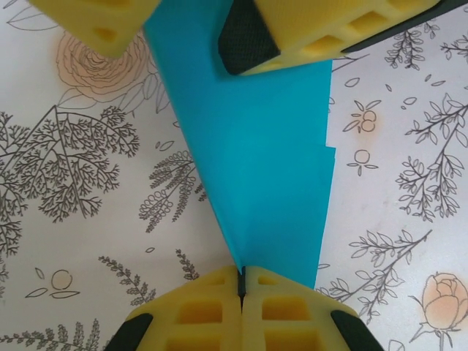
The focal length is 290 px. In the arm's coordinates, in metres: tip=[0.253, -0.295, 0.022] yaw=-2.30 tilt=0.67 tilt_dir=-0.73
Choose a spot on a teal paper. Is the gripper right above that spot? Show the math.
Teal paper: at (254, 129)
Spot straight below the gripper: (242, 277)
Error right in the picture ≈ 0.006 m
Error up in the picture ≈ 0.053 m
Picture right, in the arm's axes = (cos(yaw), sin(yaw)) = (cos(-2.30), sin(-2.30)) = (-0.666, -0.746)
Picture up, in the arm's axes = (-sin(yaw), cos(yaw)) = (0.746, -0.666)
Move = error right · picture right + error up · picture up = 0.006 · (-0.666, -0.746) + 0.053 · (0.746, -0.666) = (0.036, -0.040) m
New position = tip + move = (0.253, -0.295) + (0.036, -0.040) = (0.289, -0.335) m
Distance to move = √(0.036² + (-0.040)²) = 0.054 m
Lined up (within 0.02 m)? 0.054 ≥ 0.02, so no
